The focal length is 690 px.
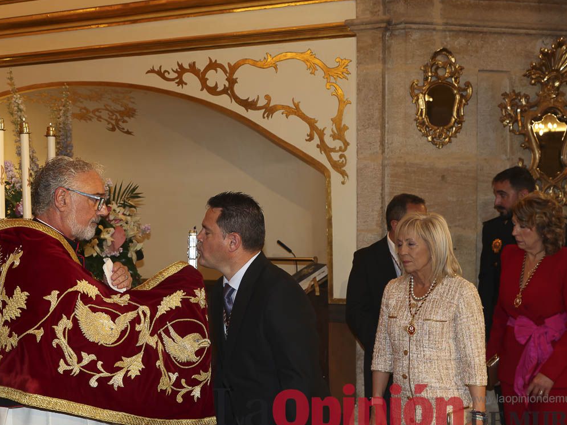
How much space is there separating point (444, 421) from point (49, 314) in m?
1.70

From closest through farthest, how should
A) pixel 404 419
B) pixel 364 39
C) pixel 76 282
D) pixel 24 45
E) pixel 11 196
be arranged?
pixel 76 282 < pixel 404 419 < pixel 11 196 < pixel 364 39 < pixel 24 45

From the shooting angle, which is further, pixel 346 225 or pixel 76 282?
pixel 346 225

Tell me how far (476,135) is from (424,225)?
8.79ft

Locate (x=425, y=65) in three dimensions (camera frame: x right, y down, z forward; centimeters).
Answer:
(113, -117, 553)

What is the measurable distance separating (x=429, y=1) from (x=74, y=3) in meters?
3.24

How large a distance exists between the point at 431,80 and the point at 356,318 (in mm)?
2214

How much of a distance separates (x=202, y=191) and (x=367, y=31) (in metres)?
2.95

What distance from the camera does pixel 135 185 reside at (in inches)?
317

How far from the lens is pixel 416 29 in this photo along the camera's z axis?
217 inches

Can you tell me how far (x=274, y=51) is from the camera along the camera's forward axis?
583cm

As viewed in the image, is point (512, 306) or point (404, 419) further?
point (512, 306)

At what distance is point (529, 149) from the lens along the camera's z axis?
5.70 m

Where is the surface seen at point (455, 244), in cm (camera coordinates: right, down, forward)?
(138, 26, 557)

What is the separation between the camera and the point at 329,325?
223 inches

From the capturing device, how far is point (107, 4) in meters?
6.26

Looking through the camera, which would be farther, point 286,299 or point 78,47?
point 78,47

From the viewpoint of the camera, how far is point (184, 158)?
769 centimetres

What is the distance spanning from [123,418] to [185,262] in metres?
0.66

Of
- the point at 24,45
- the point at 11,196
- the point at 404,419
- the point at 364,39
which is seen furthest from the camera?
the point at 24,45

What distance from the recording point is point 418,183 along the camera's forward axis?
5536 millimetres

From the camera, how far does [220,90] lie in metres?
6.01

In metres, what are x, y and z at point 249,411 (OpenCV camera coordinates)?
(-0.13, 0.75, 2.61)
